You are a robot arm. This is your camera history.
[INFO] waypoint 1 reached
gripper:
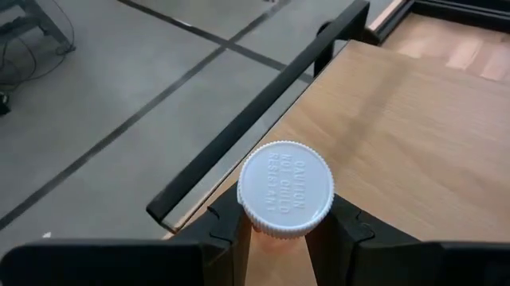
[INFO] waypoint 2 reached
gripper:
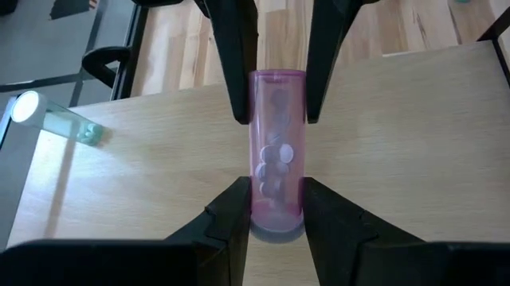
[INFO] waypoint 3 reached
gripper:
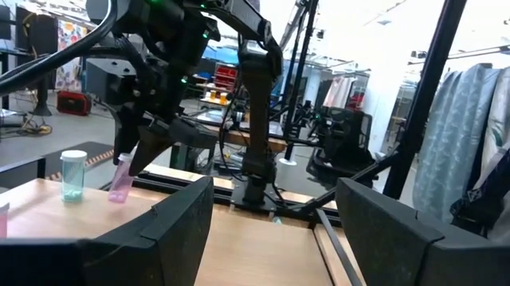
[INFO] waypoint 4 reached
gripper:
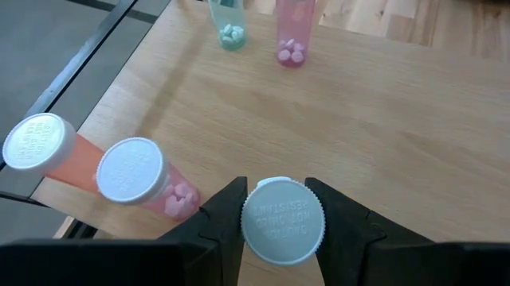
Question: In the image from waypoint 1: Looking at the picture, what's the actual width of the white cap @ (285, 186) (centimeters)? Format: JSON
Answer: {"estimate_cm": 2.8}

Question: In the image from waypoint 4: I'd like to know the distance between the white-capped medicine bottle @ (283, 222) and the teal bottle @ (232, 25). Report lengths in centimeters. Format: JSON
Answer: {"estimate_cm": 15.7}

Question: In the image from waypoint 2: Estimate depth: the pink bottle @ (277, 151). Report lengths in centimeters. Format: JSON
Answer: {"estimate_cm": 9.8}

